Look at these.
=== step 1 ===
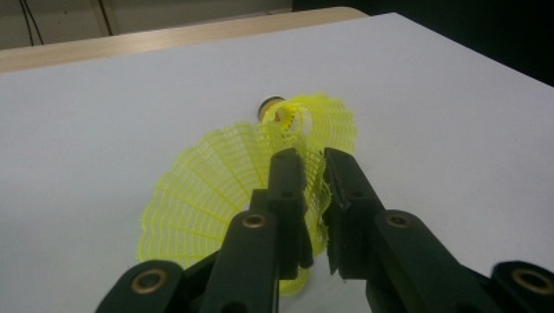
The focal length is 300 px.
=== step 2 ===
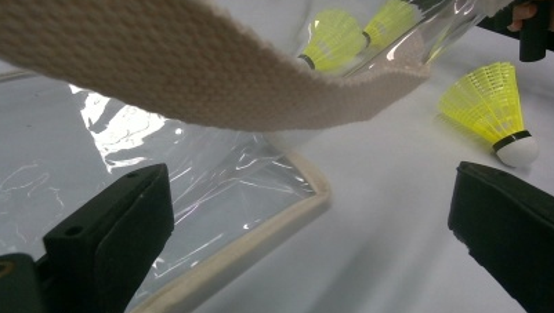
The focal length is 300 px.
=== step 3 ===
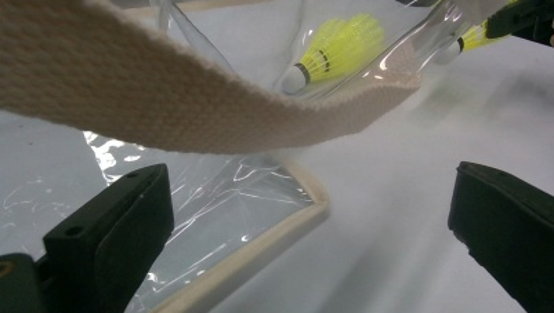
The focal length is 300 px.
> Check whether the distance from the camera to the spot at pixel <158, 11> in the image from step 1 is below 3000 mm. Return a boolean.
True
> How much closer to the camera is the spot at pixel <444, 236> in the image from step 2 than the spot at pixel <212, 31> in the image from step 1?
226 mm.
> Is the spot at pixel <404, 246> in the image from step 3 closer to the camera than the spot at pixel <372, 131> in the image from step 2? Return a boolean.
True
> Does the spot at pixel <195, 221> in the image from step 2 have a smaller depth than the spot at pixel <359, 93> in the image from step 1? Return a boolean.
True
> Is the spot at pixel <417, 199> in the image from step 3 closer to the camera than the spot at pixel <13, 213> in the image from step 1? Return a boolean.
False
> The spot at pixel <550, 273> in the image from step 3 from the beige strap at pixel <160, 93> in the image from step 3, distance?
82 mm.
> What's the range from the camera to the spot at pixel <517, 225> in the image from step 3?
66 mm.
